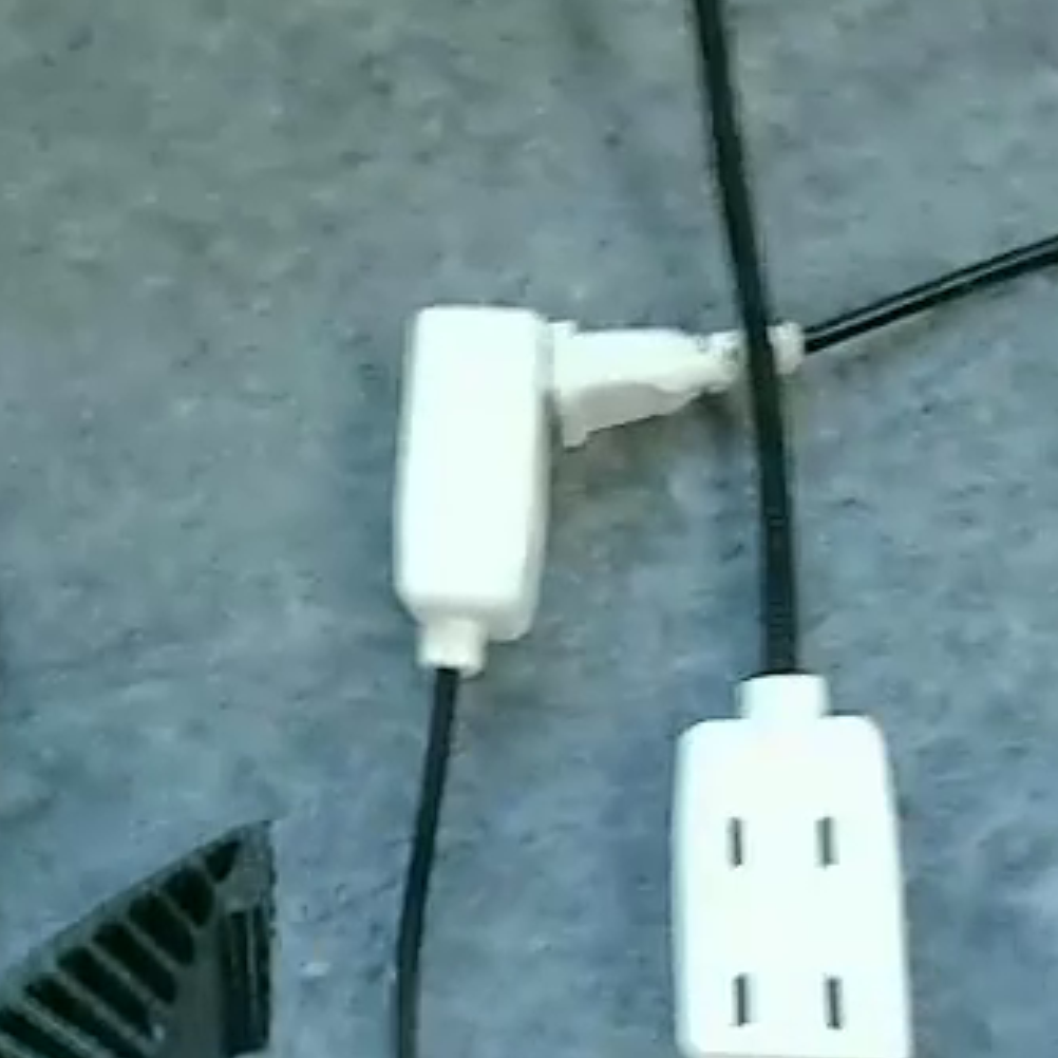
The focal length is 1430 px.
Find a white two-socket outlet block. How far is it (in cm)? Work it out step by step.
Pixel: (783, 891)
Endpoints: (673, 877), (901, 877)
Size in pixels = 901 − 673 = 228 px
Real size ≈ 3.2 cm
Distance = focal length × real size / size in pixels = 1430 × 3.2 / 228 = 20.1 cm
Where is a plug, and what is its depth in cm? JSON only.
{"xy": [631, 381], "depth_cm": 25.4}
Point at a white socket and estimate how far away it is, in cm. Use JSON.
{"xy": [470, 479], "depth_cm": 24.4}
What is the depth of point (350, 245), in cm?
30.7
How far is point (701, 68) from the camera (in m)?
0.282
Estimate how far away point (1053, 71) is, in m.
0.258
